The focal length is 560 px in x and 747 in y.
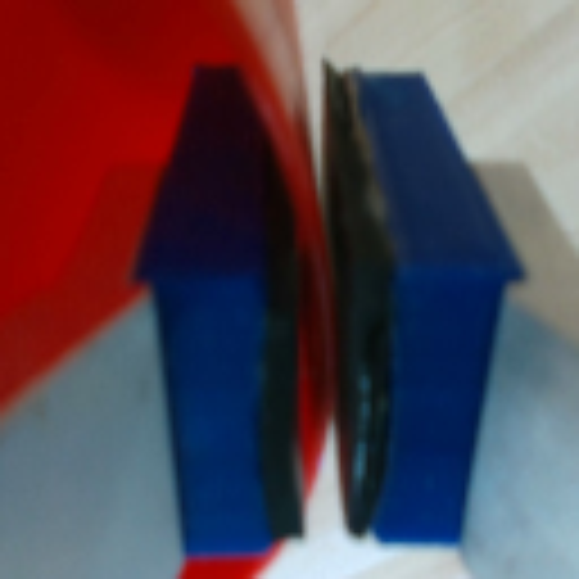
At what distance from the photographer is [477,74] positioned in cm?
14.6

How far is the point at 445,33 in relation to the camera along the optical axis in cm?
14.0

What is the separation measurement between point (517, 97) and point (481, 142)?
0.013 metres

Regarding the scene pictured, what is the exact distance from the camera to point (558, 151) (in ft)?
0.532

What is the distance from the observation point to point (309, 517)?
26.3 centimetres

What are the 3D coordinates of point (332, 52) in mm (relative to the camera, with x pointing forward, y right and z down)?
(139, 10, -44)

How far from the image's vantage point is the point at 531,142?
160 millimetres

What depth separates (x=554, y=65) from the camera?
14.7 cm

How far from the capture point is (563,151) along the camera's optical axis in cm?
16.2

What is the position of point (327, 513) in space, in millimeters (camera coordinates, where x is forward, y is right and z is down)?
(262, 18, 79)

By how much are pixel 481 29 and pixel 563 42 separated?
0.023 m

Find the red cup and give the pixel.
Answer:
(115, 205)

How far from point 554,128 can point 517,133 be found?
0.40 inches

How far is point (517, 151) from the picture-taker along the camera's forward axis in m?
0.161
